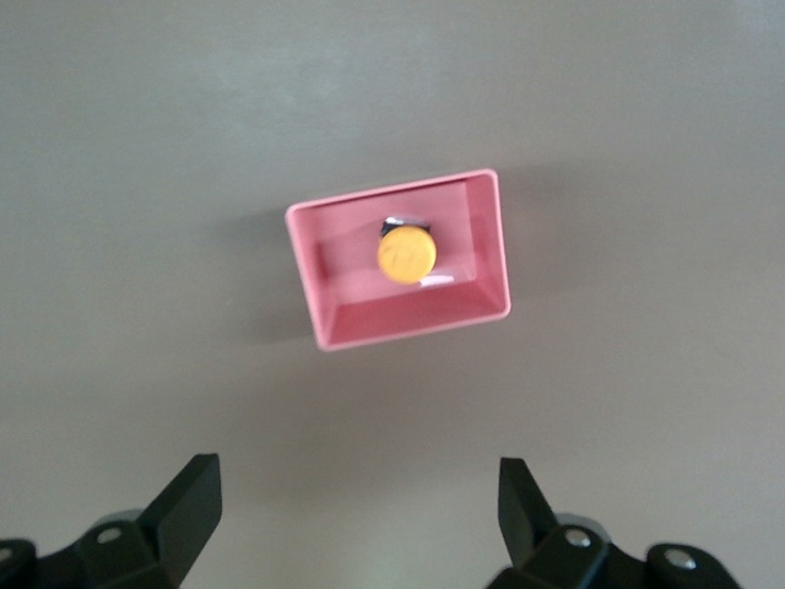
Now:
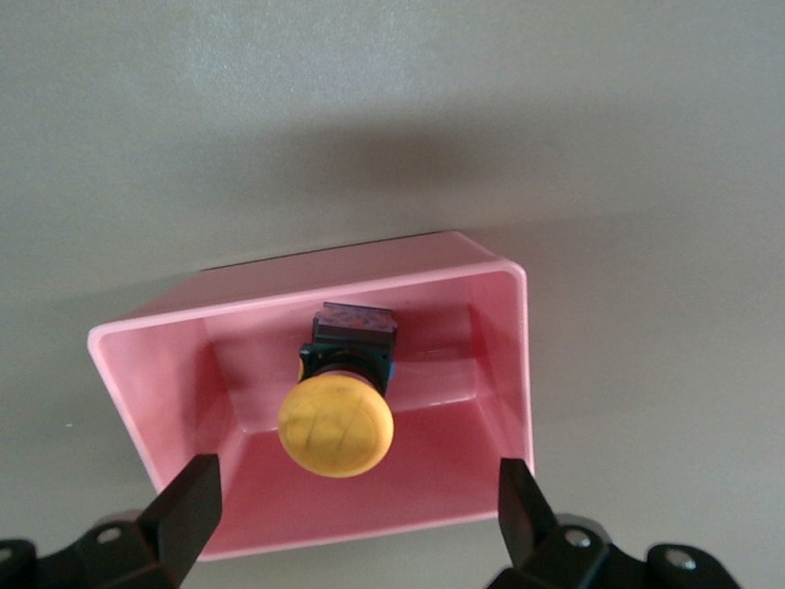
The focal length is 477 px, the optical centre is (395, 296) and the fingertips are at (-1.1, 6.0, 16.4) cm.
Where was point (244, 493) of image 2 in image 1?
[345, 323]
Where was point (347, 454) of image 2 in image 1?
[414, 266]
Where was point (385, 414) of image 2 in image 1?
[432, 244]
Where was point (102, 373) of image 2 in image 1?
[292, 234]
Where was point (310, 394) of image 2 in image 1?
[394, 234]
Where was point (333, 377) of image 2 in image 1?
[406, 226]
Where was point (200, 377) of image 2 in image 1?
[317, 262]
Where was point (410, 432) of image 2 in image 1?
[438, 294]
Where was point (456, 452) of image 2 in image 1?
[467, 299]
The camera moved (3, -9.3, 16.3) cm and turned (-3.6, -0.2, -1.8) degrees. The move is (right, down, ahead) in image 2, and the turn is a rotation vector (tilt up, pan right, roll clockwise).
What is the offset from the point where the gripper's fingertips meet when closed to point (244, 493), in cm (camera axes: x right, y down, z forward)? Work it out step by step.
In image 1: (345, 323)
Lens distortion: small
Without the rotation = (345, 323) rotated by (3.6, 0.2, 1.8) degrees = (346, 291)
Disparity in y = 291 - 493 = -202 px
Pixels from centre = 291 - 296 = -5 px
Depth = (focal length × move down - pixels from centre × move ahead) / disparity = (477 × (-9.3) - (-5) × 16.3) / (-202) = (-4436.1 - (-81.5)) / (-202) = -4354.6 / (-202) = 21.6 cm
Right of the camera = (x - centre x) × depth / focal length = (244 - 395) × 21.6 / 477 = -6.8 cm
Down from the camera = (y - centre y) × depth / focal length = (493 - 296) × 21.6 / 477 = 8.9 cm
From the fingertips = (right, down, depth) - fingertips = (-6.8, 8.9, 21.6) - (-1.1, 6.0, 16.4) = (-5.7, 2.9, 5.2) cm
Between the fingers? no
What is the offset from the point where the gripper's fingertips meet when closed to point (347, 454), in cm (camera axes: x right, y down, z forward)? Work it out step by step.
In image 1: (414, 266)
Lens distortion: small
Without the rotation = (414, 266) rotated by (3.6, 0.2, 1.8) degrees = (417, 236)
Disparity in y = 236 - 454 = -218 px
Pixels from centre = 236 - 296 = -60 px
Depth = (focal length × move down - pixels from centre × move ahead) / disparity = (477 × (-9.3) - (-60) × 16.3) / (-218) = (-4436.1 - (-978)) / (-218) = -3458.1 / (-218) = 15.9 cm
Right of the camera = (x - centre x) × depth / focal length = (347 - 395) × 15.9 / 477 = -1.6 cm
Down from the camera = (y - centre y) × depth / focal length = (454 - 296) × 15.9 / 477 = 5.3 cm
From the fingertips = (right, down, depth) - fingertips = (-1.6, 5.3, 15.9) - (-1.1, 6.0, 16.4) = (-0.5, -0.7, -0.5) cm
Between the fingers? yes
